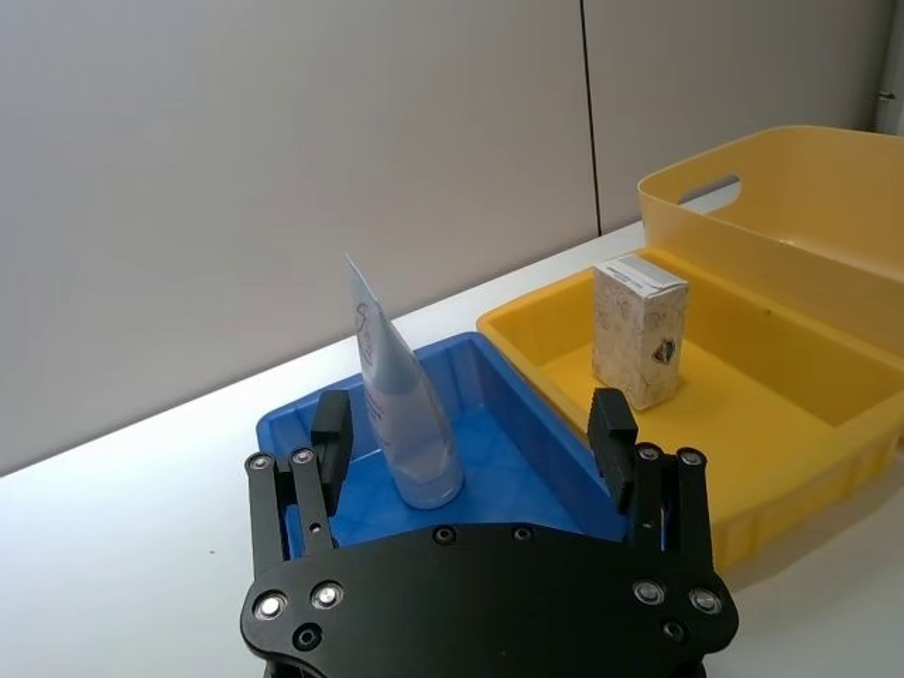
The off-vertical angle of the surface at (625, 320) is 3°.
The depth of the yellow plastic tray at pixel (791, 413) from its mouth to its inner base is 7.0 centimetres.
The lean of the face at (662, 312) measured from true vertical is 1°.
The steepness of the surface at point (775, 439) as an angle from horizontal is 6°.
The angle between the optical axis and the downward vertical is 56°.
